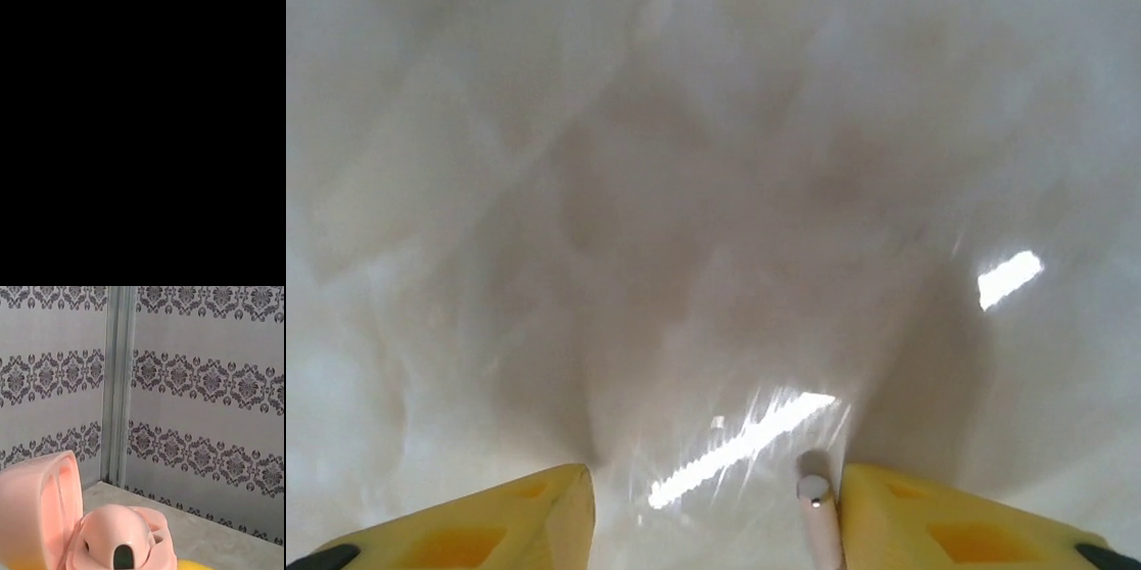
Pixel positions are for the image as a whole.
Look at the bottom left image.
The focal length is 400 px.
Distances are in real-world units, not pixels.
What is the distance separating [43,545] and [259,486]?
62.4cm

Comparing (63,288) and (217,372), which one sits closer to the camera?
(63,288)

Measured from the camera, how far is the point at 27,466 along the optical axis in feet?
0.255

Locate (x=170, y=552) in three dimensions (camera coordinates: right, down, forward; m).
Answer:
(0.005, 0.023, 0.074)

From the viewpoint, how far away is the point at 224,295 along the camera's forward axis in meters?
0.618

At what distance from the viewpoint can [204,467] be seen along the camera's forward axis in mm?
698

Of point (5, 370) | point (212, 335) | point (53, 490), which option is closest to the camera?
point (53, 490)

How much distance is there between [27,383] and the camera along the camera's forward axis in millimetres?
583

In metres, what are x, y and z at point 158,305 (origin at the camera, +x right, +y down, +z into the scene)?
(0.028, -0.205, 0.680)

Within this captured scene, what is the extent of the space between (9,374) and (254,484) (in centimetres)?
41.5

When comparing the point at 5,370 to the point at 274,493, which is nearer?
the point at 5,370

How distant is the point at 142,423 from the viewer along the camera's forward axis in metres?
0.750

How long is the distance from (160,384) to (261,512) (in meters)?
0.272

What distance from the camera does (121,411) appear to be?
0.751m

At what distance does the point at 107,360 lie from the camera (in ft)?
2.382

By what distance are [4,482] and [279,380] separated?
583 millimetres

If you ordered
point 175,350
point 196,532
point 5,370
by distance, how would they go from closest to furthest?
point 5,370, point 196,532, point 175,350

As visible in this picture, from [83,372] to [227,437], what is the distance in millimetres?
264

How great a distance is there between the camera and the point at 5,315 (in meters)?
0.525

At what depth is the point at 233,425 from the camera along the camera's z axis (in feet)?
2.148

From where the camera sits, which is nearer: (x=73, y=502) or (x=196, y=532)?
(x=73, y=502)

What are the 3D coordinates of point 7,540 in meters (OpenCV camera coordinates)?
(-0.024, 0.020, 0.069)

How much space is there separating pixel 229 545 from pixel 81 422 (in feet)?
1.053
